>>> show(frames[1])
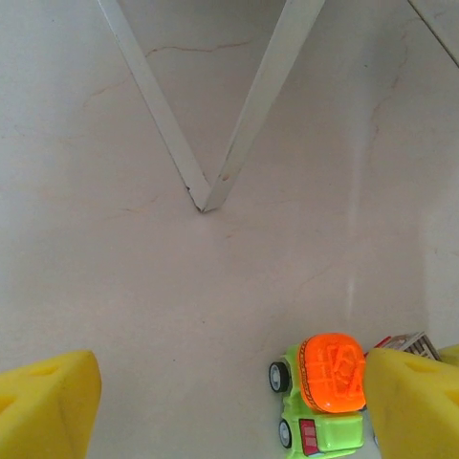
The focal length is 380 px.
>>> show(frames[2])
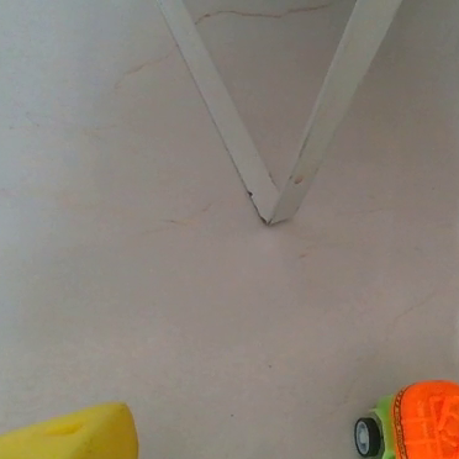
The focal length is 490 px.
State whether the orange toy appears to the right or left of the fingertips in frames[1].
right
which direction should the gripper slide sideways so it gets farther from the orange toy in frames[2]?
left
